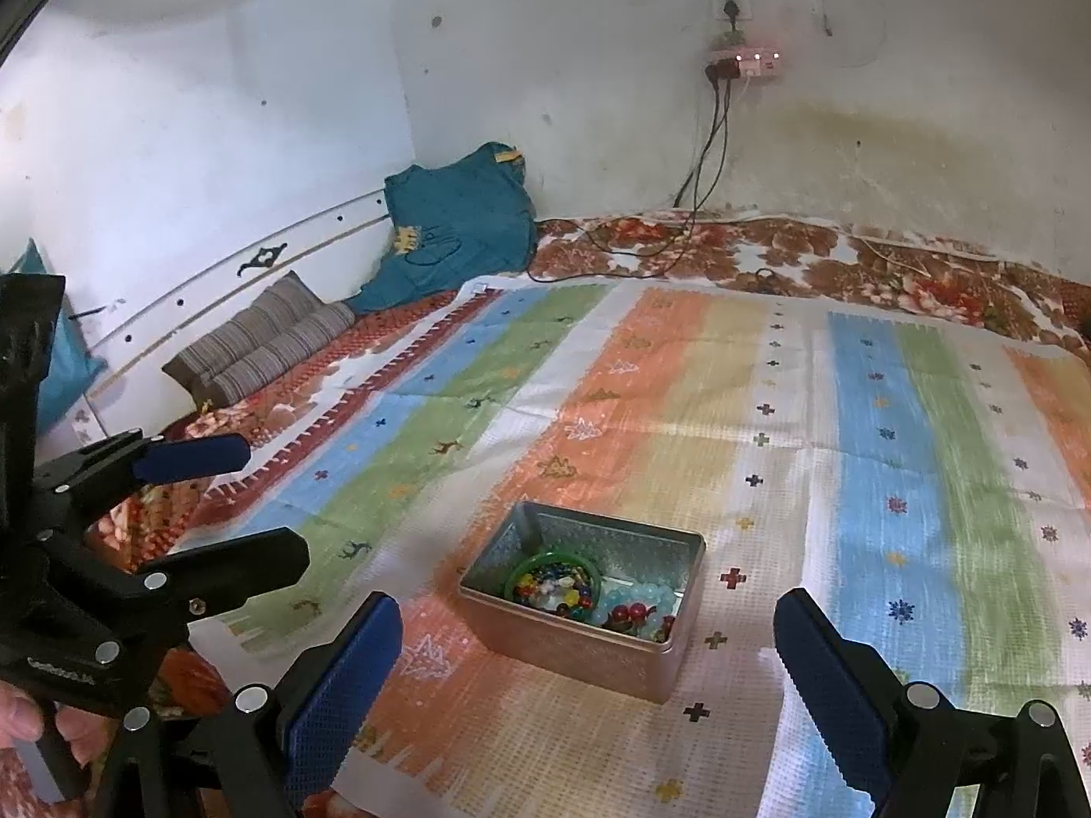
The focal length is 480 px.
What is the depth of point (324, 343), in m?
0.83
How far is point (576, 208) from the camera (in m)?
1.14
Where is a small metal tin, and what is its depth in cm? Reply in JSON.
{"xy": [629, 552], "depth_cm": 34.0}
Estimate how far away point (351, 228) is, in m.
1.05
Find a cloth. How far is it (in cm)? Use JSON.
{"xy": [464, 220], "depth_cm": 103.1}
